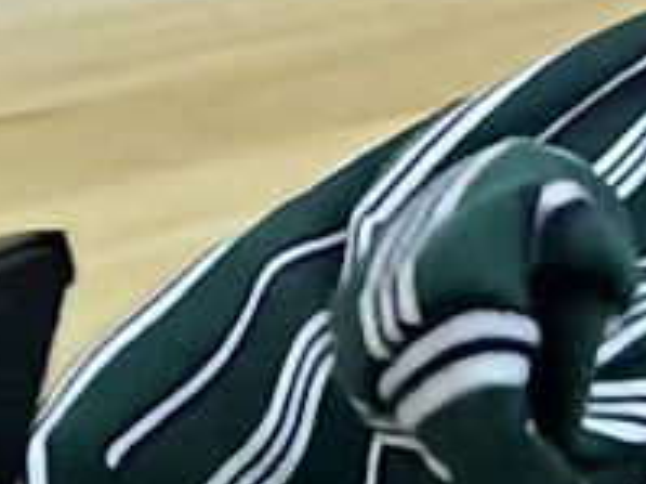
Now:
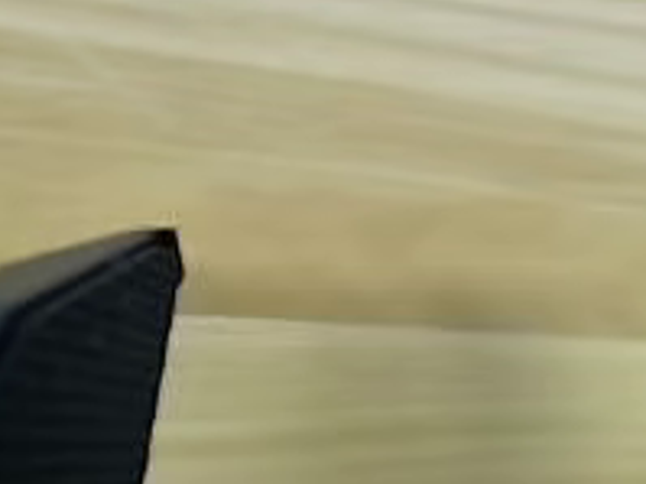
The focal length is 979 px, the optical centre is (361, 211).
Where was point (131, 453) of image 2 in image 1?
on the gripper
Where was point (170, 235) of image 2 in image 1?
on the gripper
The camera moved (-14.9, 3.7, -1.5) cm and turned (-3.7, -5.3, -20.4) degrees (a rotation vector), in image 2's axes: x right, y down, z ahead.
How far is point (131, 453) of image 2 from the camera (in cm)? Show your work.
Match in image 1: it moves with the camera, so can't triangulate
Depth: about 8.9 cm
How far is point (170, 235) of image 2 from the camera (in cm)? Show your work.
Match in image 1: it moves with the camera, so can't triangulate
Depth: about 9.9 cm
